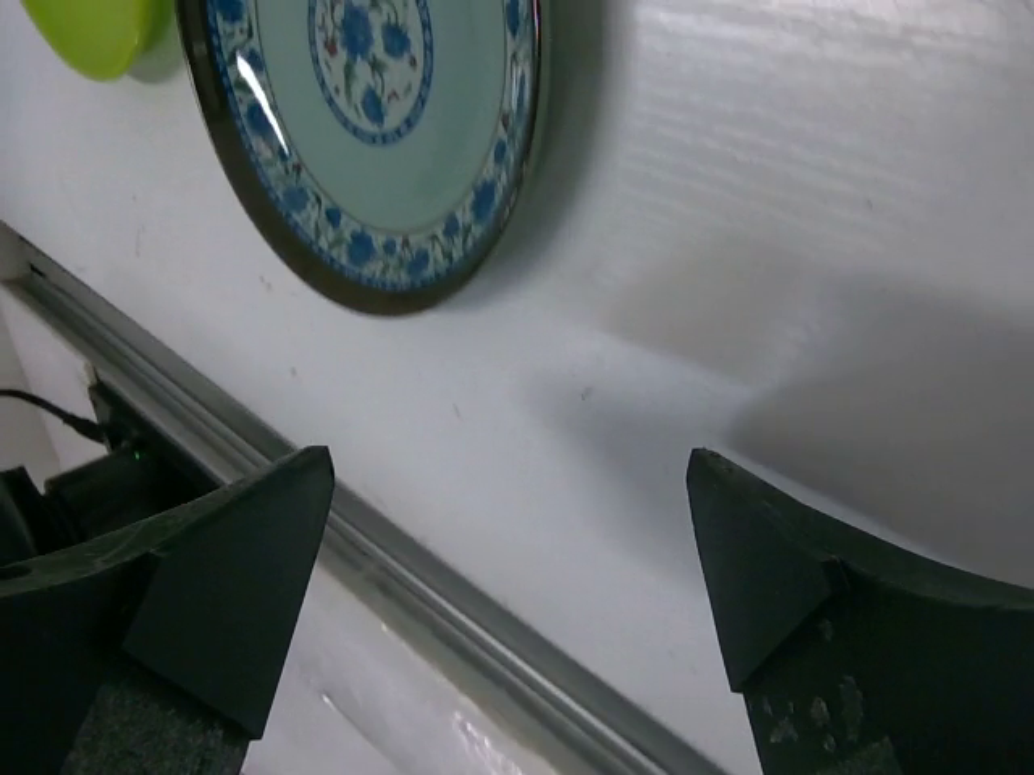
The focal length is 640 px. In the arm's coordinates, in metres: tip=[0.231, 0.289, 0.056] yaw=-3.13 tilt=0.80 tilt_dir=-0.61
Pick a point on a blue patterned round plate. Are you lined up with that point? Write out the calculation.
Blue patterned round plate: pixel (372, 121)
Going straight down, the gripper lands at: (609, 401)
Offset right in the image ≈ -0.088 m
Offset up in the image ≈ 0.071 m
Image right, in the arm's axes = (cos(yaw), sin(yaw)) = (cos(-3.13), sin(-3.13)) = (-1.000, -0.012)
Image up, in the arm's axes = (-sin(yaw), cos(yaw)) = (0.012, -1.000)
Move = offset right × image right + offset up × image up = -0.088 × (-1.000, -0.012) + 0.071 × (0.012, -1.000) = (0.089, -0.070) m
New position = tip + move = (0.231, 0.289) + (0.089, -0.070) = (0.320, 0.219) m
Length of the move = √(0.089² + (-0.070)²) = 0.113 m
Lined up (within 0.02 m)? 0.113 ≥ 0.02, so no
